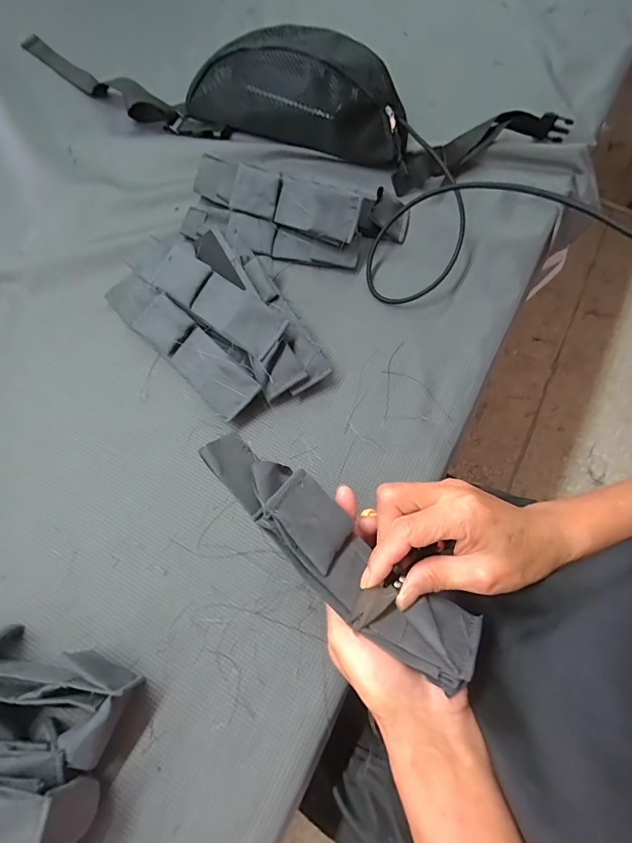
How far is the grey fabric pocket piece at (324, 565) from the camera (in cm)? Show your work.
Endpoints: (199, 449), (473, 676)
Real size ≈ 21.1 cm
Size in the image = √((473 - 199)² + (676 - 449)²) = 356 px
Focal length ≈ 420 px
Distance = focal length × real size / size in the image = 420 × 21.1 / 356 = 24.9 cm
